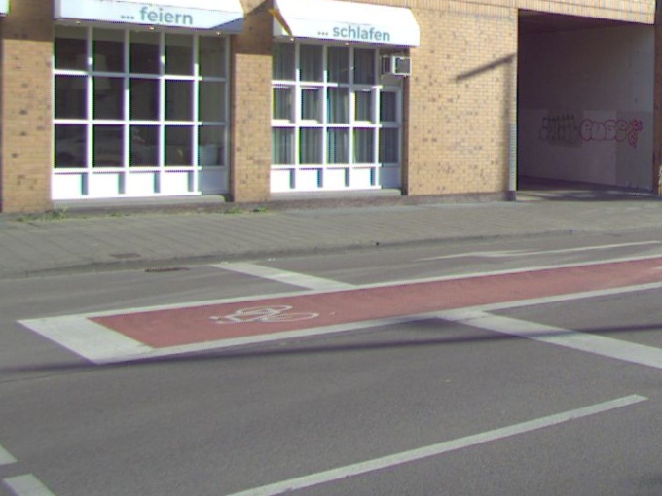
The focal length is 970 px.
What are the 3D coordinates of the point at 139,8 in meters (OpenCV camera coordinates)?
(-3.14, -3.89, 16.77)

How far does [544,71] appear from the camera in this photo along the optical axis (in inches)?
1097

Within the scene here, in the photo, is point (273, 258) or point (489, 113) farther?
point (489, 113)

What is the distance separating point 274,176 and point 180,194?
1932 mm

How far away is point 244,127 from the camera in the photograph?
1834 centimetres

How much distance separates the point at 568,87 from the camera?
27008 mm

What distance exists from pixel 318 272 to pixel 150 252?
2.54 meters

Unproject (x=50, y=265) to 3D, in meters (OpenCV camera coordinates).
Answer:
(-3.19, 0.16, 12.20)

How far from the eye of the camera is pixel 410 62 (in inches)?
783

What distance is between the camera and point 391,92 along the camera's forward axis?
20.3 meters

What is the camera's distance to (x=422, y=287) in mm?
10193

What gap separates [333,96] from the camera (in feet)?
64.5

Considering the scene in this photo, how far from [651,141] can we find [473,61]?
21.5 feet

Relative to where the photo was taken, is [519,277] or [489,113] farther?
[489,113]

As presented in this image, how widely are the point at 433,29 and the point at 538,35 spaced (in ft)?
29.1

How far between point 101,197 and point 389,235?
536cm

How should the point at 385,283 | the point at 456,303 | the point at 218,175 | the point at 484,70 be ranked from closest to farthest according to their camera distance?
the point at 456,303
the point at 385,283
the point at 218,175
the point at 484,70

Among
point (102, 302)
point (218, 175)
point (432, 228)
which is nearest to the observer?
point (102, 302)

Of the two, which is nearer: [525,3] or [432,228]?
[432,228]

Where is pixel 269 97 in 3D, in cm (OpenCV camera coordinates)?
(-111, -273, 1853)

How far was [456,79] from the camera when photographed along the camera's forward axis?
67.6 feet

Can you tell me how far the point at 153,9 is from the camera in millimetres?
16862

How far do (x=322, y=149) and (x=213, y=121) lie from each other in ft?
7.46
